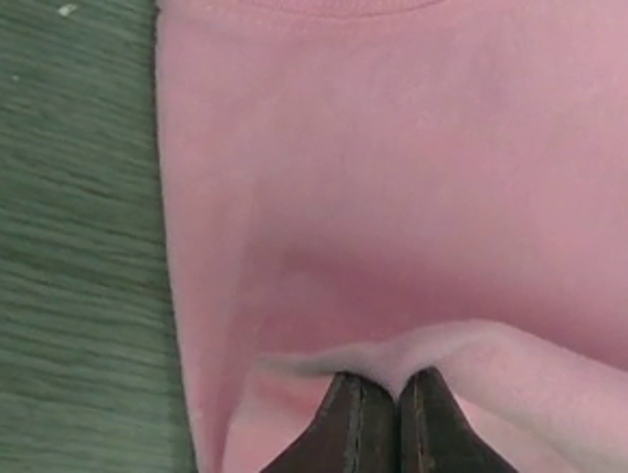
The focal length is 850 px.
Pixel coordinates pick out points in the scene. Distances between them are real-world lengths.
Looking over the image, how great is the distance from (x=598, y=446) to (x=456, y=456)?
15.0 cm

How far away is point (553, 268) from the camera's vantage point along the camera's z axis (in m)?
0.235

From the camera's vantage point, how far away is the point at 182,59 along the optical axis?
0.202m

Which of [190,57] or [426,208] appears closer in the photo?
[190,57]

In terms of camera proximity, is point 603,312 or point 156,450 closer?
point 156,450

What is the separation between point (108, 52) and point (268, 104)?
0.124ft

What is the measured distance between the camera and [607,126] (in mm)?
233

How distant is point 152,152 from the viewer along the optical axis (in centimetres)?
20.3

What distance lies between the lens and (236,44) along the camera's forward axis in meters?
0.205

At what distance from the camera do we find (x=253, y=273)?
0.213 m

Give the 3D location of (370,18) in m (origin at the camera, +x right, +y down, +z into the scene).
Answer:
(0.014, -0.054, 0.213)

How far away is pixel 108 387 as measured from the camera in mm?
206

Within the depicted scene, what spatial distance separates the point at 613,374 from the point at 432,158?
0.084m

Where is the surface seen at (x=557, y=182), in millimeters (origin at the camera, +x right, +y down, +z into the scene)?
(68, -15, 232)

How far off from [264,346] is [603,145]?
0.360 feet

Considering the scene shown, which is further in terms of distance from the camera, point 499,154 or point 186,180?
point 499,154

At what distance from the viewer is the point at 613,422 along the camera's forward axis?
0.228 metres

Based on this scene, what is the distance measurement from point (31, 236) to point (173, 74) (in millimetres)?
49

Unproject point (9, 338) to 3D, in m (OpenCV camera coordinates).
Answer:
(-0.068, 0.023, 0.199)

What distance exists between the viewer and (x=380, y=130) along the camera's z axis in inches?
8.54

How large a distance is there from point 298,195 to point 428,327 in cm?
4.8
